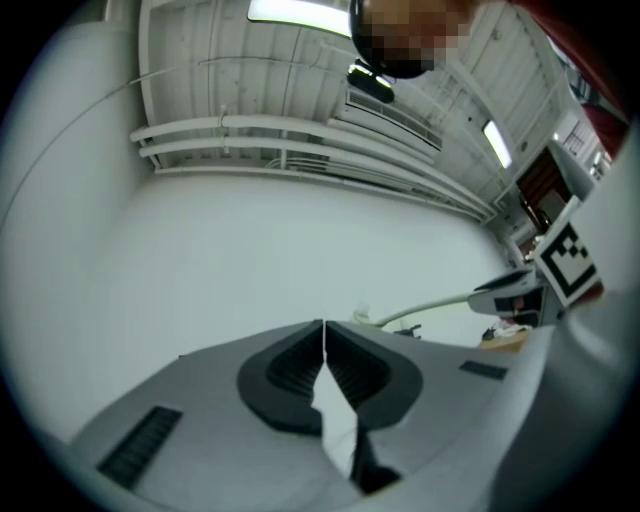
**Question:** Say how far the point at 265,233 is from the point at 366,210. Give it in cm.
**Answer:** Best guess: 98.6 centimetres.

**Question:** Given the point at 355,204 and the point at 307,148, return the one farther from the camera.
**Answer:** The point at 355,204 is further.

**Question:** What is the Euclidean distance between the point at 307,148 and the point at 256,174 in cm?
**Answer:** 55.0 centimetres

